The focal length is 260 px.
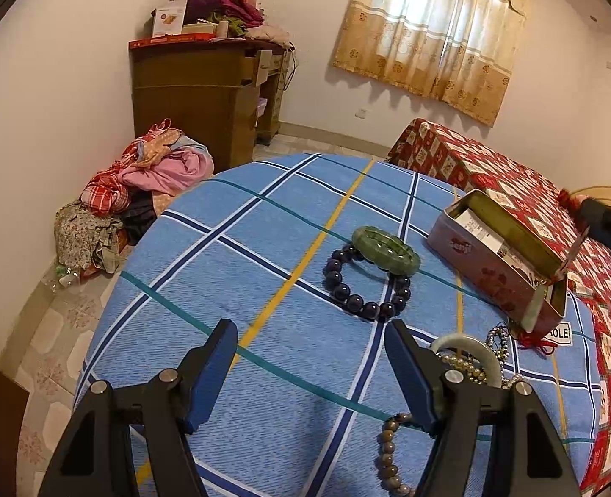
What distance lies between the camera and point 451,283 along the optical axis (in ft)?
0.799

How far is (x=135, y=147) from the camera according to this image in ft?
2.899

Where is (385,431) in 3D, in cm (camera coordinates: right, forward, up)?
(4.8, 12.5, -11.1)

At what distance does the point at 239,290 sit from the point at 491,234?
1.212 feet

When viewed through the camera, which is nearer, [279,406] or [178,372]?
[178,372]

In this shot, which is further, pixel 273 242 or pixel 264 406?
pixel 273 242

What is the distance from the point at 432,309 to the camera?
0.212 metres

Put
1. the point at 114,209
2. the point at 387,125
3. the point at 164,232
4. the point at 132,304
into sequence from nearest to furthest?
1. the point at 132,304
2. the point at 164,232
3. the point at 114,209
4. the point at 387,125

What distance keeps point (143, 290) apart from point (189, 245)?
56 mm

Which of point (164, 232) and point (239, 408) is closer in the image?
point (239, 408)

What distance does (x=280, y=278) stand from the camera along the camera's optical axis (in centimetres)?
20.4

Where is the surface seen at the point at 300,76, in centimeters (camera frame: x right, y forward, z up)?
(-4.7, 179.0, 140.0)

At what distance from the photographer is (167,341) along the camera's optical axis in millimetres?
140

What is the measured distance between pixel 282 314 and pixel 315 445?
0.093m

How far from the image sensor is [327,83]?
1815mm

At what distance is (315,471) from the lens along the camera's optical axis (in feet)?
0.338

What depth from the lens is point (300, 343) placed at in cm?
16.6

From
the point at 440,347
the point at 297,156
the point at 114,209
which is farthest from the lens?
the point at 114,209

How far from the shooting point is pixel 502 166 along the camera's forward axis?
0.888 metres

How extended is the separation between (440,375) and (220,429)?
11.4cm

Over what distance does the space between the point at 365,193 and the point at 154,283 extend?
269 millimetres

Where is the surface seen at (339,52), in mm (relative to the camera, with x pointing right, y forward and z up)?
(254, 1575, 1505)

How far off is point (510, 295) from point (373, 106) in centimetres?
211.8
